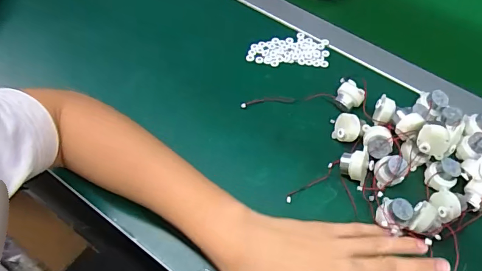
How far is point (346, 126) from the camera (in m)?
0.45
